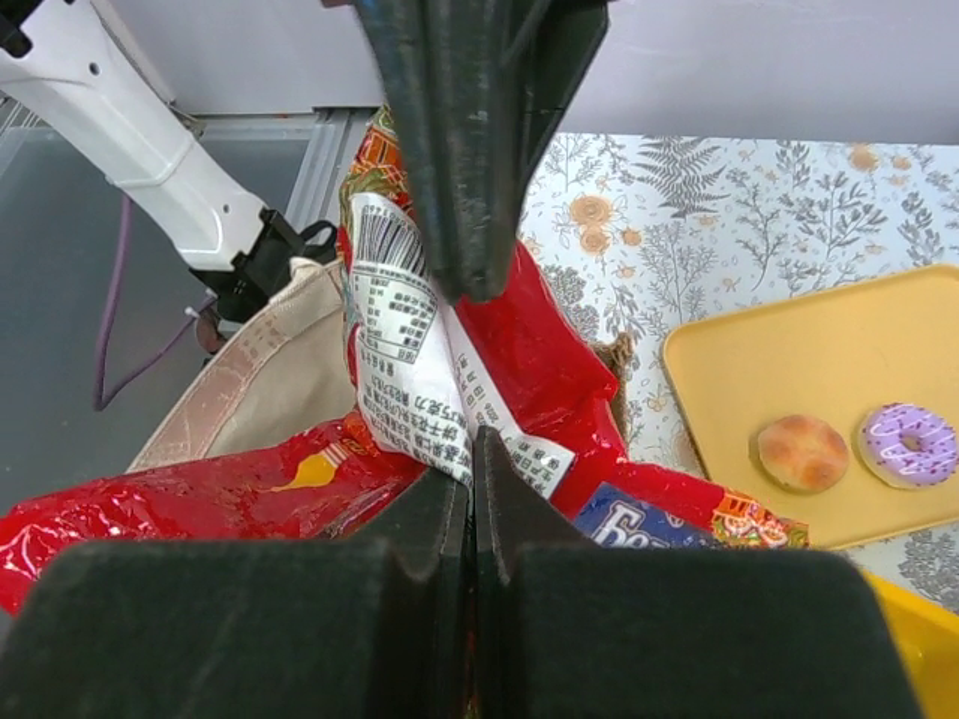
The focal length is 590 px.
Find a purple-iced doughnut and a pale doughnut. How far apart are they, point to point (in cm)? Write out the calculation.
Purple-iced doughnut: at (907, 445), depth ≈ 47.0 cm
Pale doughnut: at (802, 453), depth ≈ 46.0 cm
Gap in the image plane ≈ 9.1 cm
Depth gap = 47.0 - 46.0 = 1.0 cm
Total distance = √(gap in the image plane² + depth gap²) = √(9.1² + 1.0²) = 9.2 cm
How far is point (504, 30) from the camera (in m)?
0.100
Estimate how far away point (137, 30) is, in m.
0.668
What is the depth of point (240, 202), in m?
0.459
